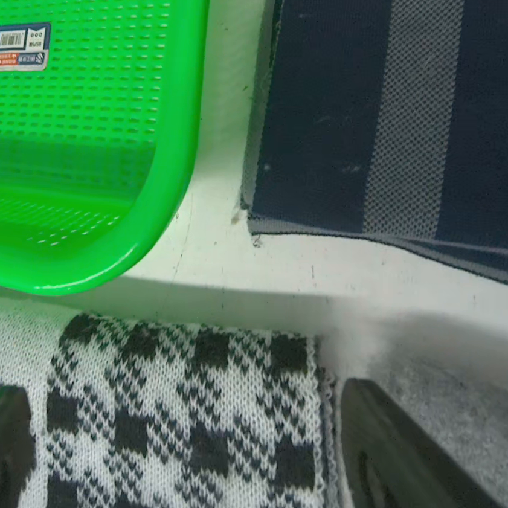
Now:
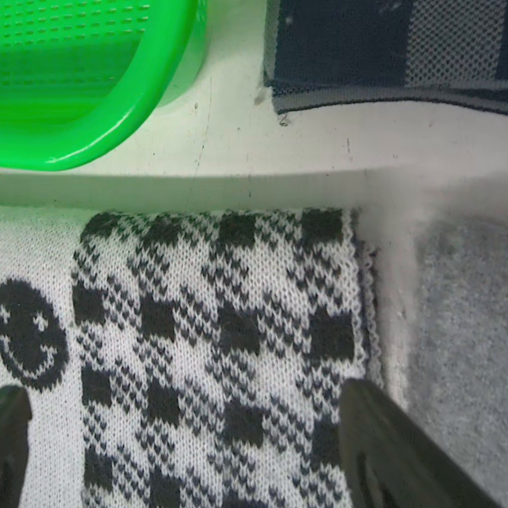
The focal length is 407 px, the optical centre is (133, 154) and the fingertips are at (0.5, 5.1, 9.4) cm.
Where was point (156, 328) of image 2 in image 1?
[129, 443]
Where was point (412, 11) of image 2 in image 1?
[369, 172]
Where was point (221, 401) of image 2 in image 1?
out of view
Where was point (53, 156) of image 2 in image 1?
[47, 283]
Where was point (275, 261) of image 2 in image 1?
[245, 385]
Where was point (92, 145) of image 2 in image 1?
[87, 280]
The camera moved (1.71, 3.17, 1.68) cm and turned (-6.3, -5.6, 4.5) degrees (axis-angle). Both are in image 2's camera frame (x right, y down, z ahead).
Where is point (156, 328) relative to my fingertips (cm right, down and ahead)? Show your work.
Same point in image 1: (129, 443)
Lens distortion: small, but non-square pixels can throw off triangulation
Depth by eye ≈ 20.8 cm
Right of the camera ≈ 1.1 cm
Down from the camera ≈ 8.3 cm
Offset = (right, down, depth) − fingertips = (1.1, 8.3, 20.8) − (0.5, 5.1, 9.4) = (0.6, 3.2, 11.4) cm
Is that point where the fingertips would close? no
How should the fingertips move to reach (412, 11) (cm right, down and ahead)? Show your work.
Same point in image 1: (369, 172)
Lens distortion: small, but non-square pixels can throw off triangulation
Depth by eye ≈ 16.0 cm
Right of the camera ≈ 11.0 cm
Down from the camera ≈ -5.3 cm
Offset = (right, down, depth) − fingertips = (11.0, -5.3, 16.0) − (0.5, 5.1, 9.4) = (10.5, -10.4, 6.6) cm
Is that point where the fingertips would close? no
